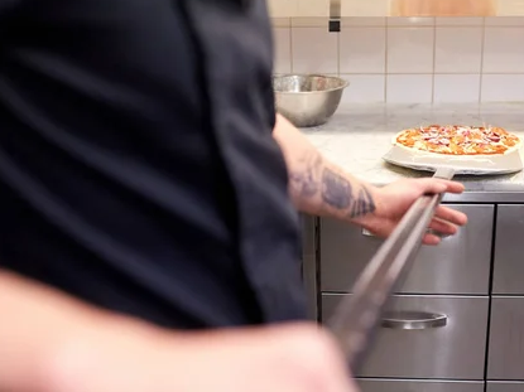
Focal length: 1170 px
Prompt: What's the distance to the pizza located at (458, 140) from the camera position? No need to be exact. Tell me briefly.
Response: Along the camera's viewing axis, the pizza located at (458, 140) is 2.9 m out.

Prompt: Next: overall length of the pizza located at (458, 140). No need to be exact. Tell me briefly.
Response: The longest measurement of the pizza located at (458, 140) is around 0.3 m.

